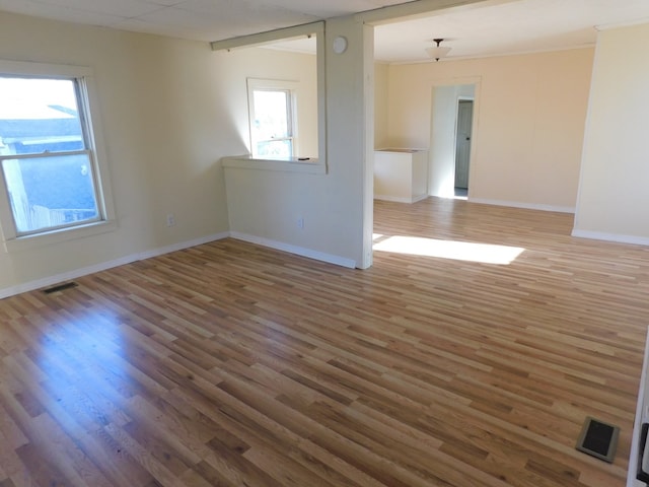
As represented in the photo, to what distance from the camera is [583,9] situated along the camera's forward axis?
3.90 meters

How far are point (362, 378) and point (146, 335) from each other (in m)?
1.63

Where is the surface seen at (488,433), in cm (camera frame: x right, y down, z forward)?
(80, 92, 203)

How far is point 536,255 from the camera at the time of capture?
183 inches

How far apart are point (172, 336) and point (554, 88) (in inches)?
254

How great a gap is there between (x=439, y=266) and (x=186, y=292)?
2517mm

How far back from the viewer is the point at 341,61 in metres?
3.91

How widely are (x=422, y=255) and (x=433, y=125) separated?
4.07 m

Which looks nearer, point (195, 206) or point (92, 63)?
point (92, 63)

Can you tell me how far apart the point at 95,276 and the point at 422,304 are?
3.24 metres

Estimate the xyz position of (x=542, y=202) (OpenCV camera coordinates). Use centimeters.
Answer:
(357, -67, 685)

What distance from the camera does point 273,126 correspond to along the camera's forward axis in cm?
614

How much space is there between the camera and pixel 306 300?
3.58 m

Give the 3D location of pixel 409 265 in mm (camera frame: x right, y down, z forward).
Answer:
(888, 229, 4383)

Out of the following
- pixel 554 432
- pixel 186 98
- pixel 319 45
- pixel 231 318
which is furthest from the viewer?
pixel 186 98

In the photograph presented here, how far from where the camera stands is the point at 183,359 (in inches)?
107

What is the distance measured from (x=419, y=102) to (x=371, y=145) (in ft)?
14.3

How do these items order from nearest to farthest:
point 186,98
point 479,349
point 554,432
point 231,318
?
point 554,432 < point 479,349 < point 231,318 < point 186,98

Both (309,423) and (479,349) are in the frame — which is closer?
(309,423)

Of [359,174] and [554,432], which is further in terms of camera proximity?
[359,174]

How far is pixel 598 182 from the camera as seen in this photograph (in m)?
5.03

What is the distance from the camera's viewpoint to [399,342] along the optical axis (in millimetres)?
2871

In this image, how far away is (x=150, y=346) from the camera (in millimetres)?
2891
